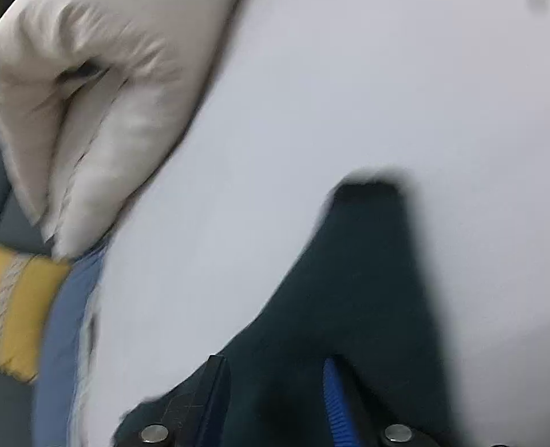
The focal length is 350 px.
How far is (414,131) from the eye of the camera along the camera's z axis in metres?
0.139

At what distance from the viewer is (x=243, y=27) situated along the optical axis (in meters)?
0.435

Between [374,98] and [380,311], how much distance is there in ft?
0.357

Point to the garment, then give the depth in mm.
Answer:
(345, 309), 129 mm

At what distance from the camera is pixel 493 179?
0.334ft

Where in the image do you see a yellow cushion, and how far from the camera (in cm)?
(1, 303), 91.8 cm

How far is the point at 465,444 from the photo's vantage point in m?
0.077

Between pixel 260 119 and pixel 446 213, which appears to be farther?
pixel 260 119

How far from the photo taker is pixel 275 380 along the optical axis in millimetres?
132

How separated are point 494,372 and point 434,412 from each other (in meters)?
0.023

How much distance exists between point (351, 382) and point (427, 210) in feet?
0.222

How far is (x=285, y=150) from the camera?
226 millimetres

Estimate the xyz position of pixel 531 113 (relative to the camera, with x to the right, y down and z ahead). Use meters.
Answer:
(0.087, -0.042, 0.094)

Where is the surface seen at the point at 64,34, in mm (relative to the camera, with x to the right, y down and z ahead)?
(-250, -240, 329)

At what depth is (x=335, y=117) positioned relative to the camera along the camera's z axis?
0.629 ft

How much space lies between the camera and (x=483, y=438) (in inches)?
2.92

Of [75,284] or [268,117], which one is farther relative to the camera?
[75,284]

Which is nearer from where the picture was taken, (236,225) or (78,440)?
(236,225)

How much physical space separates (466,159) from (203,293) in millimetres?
208
